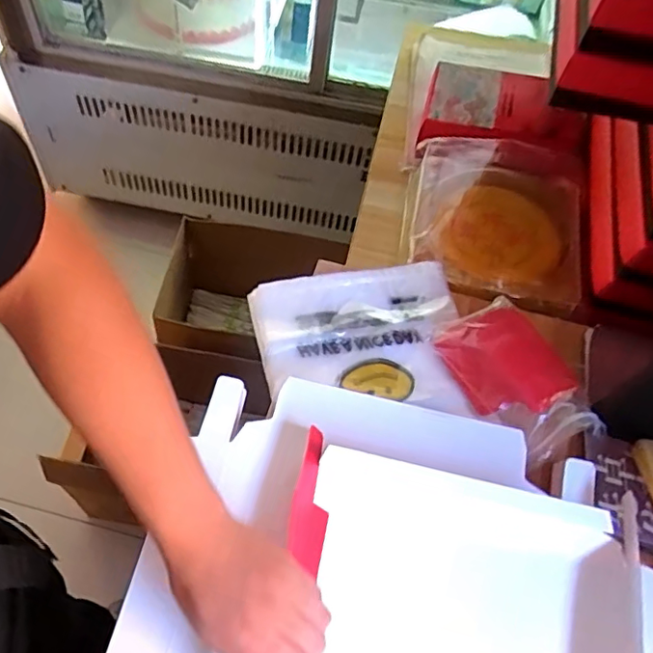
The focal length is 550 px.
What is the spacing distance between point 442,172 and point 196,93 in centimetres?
72.6

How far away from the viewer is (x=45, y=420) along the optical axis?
0.862 meters

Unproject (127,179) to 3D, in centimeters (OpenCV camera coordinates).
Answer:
(-55.5, -38.4, 151.5)

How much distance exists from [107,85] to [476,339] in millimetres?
1107

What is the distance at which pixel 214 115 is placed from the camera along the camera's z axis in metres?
1.281

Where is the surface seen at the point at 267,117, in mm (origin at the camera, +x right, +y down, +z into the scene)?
(-144, -445, 1286)

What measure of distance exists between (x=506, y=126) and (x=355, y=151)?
618mm

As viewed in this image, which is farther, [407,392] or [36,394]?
[36,394]

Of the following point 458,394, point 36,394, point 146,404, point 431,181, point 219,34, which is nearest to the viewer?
point 146,404

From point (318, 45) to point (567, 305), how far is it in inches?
31.77

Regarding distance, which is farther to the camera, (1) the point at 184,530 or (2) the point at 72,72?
(2) the point at 72,72

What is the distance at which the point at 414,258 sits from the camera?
62.7 cm

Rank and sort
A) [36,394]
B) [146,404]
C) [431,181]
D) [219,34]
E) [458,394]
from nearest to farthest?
[146,404], [458,394], [431,181], [36,394], [219,34]

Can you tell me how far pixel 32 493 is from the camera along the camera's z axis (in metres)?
0.917

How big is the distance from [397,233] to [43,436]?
2.145 ft

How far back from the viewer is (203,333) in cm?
104.5

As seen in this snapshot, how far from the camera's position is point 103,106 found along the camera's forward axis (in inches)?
51.99

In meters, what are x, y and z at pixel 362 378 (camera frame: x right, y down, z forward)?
(0.029, 0.055, 0.531)

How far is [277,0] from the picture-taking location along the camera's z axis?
142.3 cm

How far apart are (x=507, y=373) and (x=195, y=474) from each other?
0.305m

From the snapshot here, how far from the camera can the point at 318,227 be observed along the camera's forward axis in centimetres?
152.0

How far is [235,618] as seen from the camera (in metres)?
0.326

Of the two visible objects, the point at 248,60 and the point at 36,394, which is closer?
the point at 36,394
